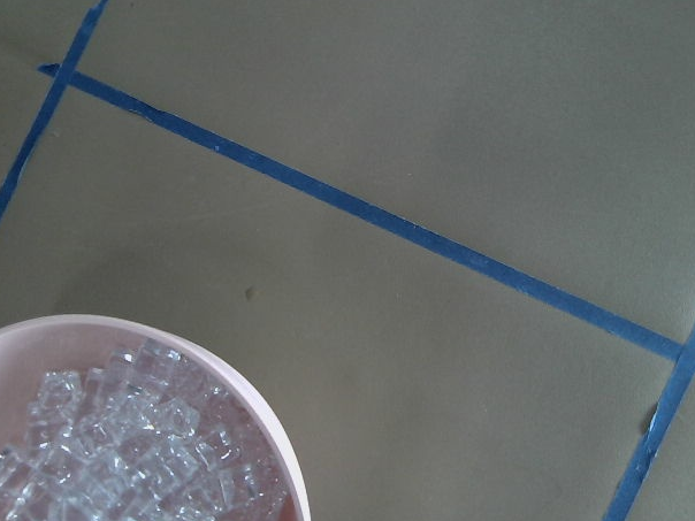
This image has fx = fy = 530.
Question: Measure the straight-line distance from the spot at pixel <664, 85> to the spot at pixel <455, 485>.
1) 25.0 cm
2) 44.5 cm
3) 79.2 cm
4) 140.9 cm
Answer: 1

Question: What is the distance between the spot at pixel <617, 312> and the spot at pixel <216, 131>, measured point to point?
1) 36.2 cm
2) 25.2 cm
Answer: 2

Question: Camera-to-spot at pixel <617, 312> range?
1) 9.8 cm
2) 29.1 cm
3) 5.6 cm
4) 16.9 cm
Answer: 2

